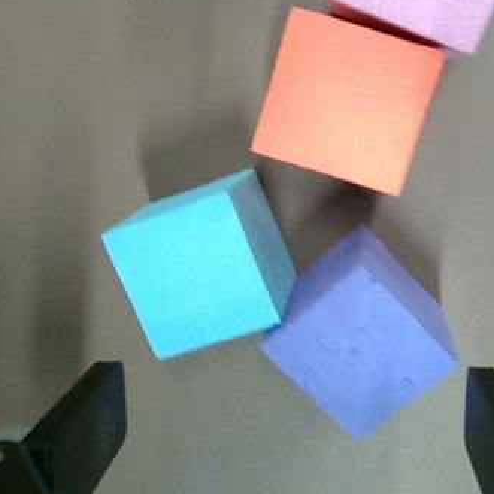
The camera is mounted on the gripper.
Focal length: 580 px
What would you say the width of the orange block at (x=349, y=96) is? Around 6.1cm across.
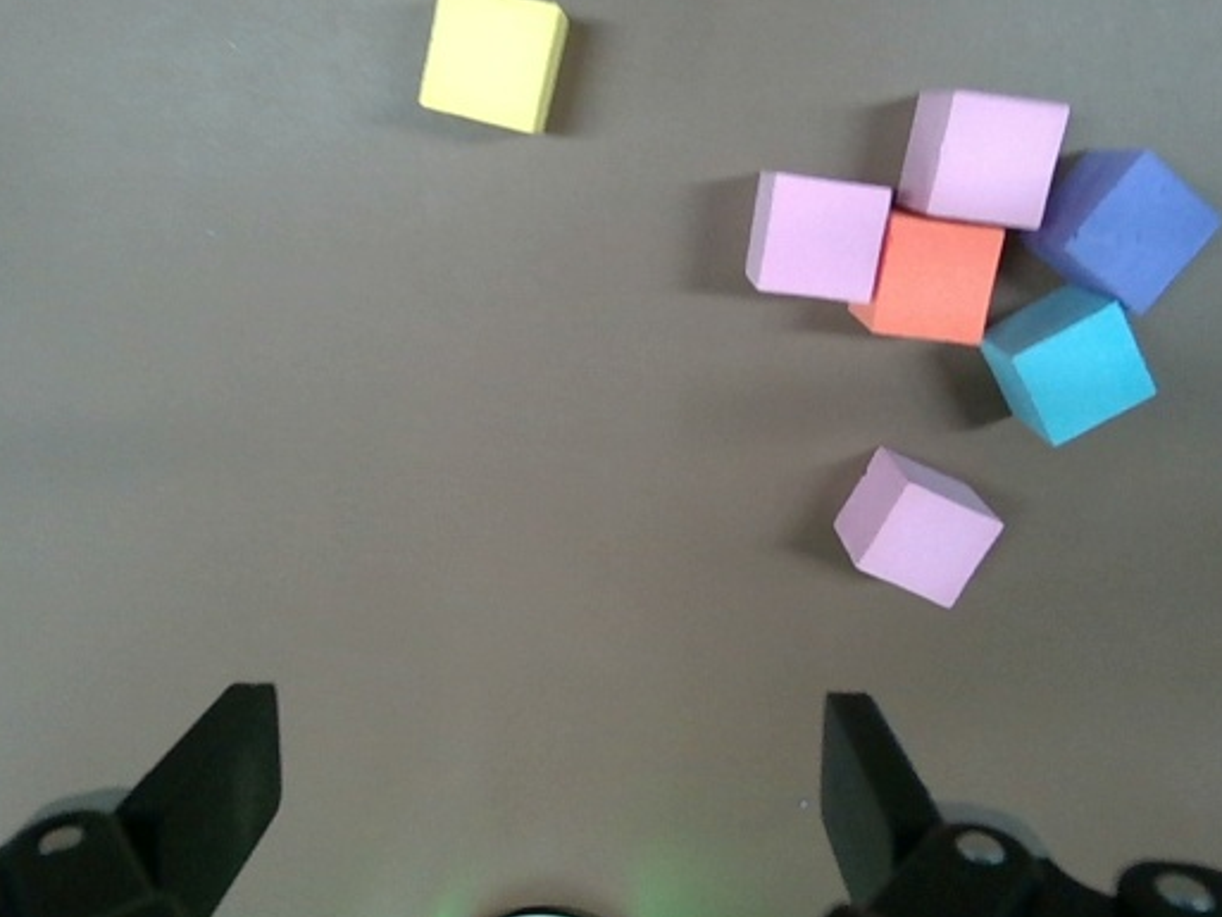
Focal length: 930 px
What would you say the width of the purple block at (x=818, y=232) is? Around 6.6cm across.
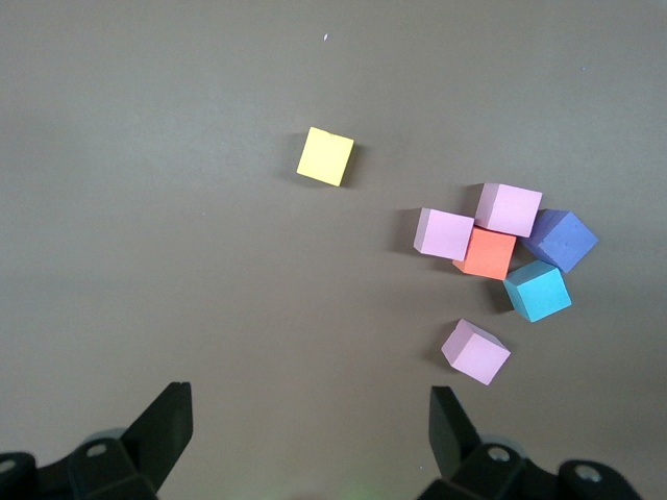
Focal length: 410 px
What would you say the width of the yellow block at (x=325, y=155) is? Around 5.9cm across.
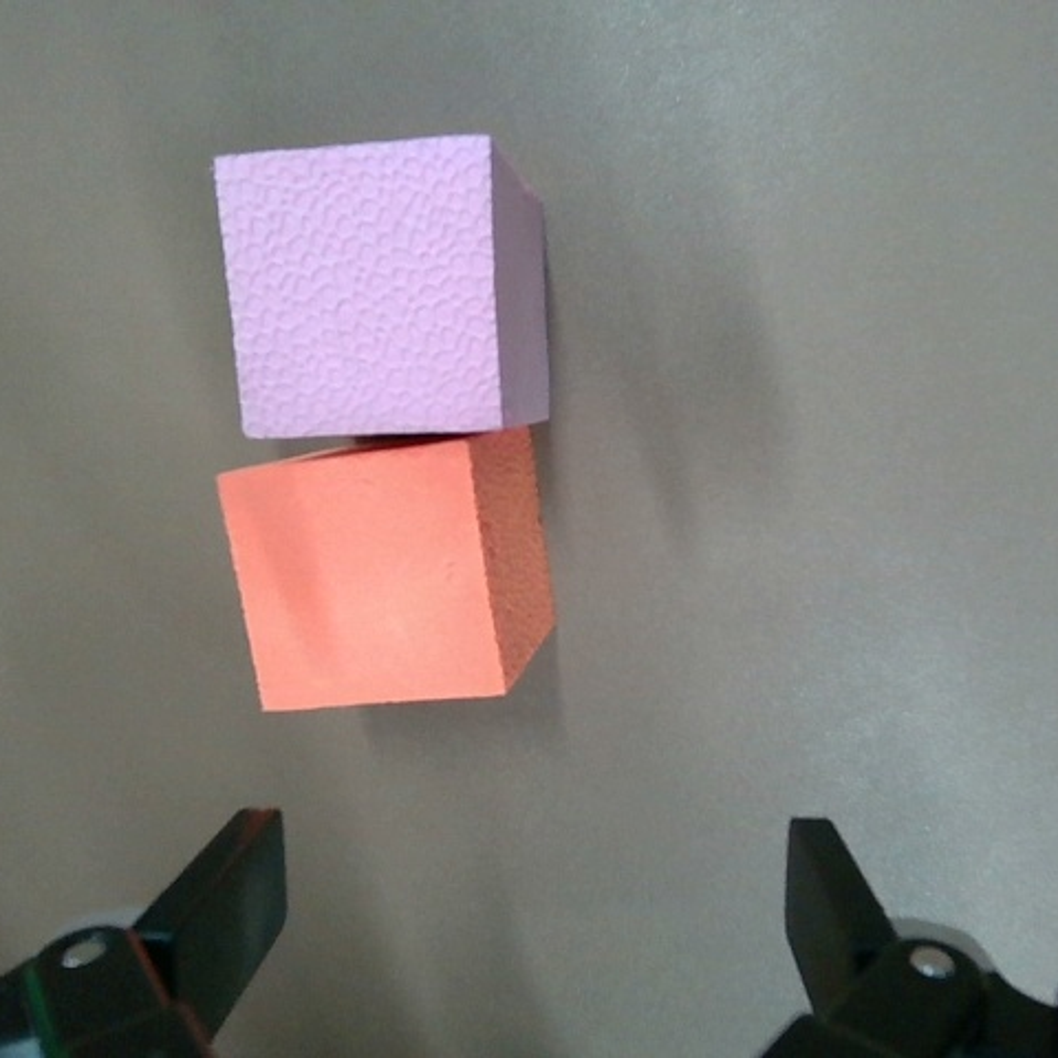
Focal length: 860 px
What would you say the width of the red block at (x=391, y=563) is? Around 7.9cm across.
